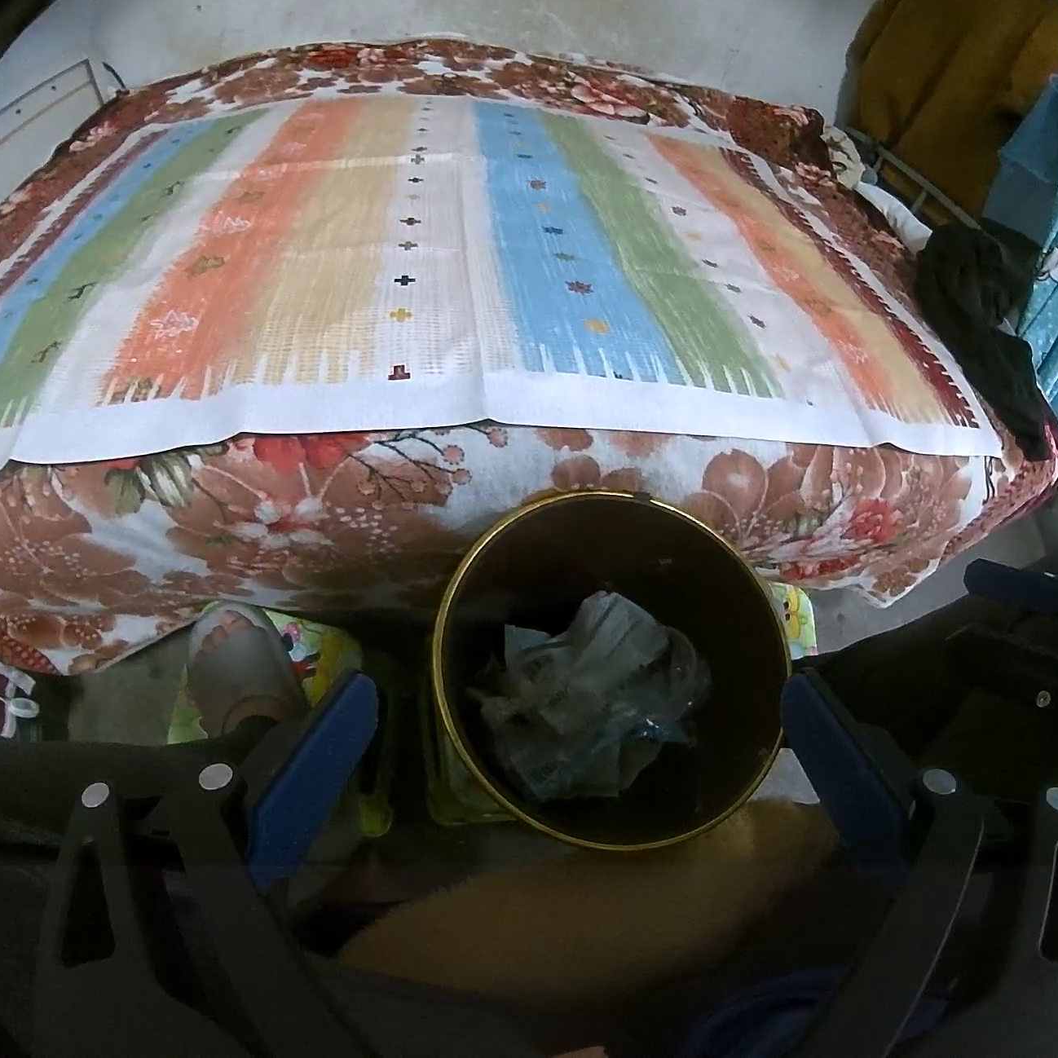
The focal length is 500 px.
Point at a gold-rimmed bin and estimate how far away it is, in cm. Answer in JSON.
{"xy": [490, 562], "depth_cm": 34.0}
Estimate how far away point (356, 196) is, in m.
0.40
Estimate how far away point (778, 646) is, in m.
0.34
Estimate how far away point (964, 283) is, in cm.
58.5
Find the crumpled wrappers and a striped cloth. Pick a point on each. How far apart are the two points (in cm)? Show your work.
Crumpled wrappers: at (596, 692), depth: about 40.7 cm
Striped cloth: at (449, 244), depth: about 37.7 cm
Gap across the image: about 40.9 cm
Depth gap = 40.7 - 37.7 = 3.0 cm
Straight-line distance = sqrt(gap across the image^2 + depth gap^2) = sqrt(40.9^2 + 3.0^2) = 41.0 cm
